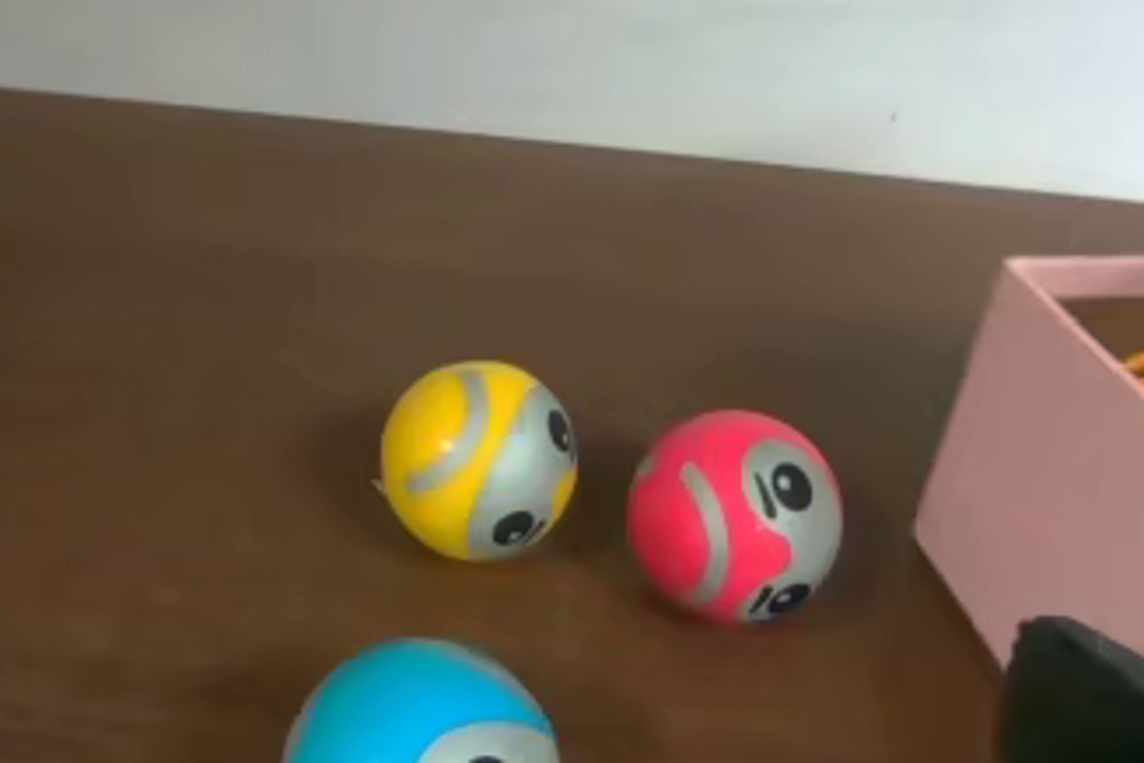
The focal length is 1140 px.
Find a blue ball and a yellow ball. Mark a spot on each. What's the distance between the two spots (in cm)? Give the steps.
Blue ball: at (418, 754), depth ≈ 22.0 cm
Yellow ball: at (481, 439), depth ≈ 31.9 cm
Offset across the image ≈ 4.9 cm
Depth offset = 31.9 - 22.0 = 9.9 cm
Straight-line distance = sqrt(offset across the image^2 + depth offset^2) = sqrt(4.9^2 + 9.9^2) = 11.0 cm
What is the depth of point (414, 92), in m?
0.636
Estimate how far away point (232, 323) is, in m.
0.459
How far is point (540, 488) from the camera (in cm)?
32.5
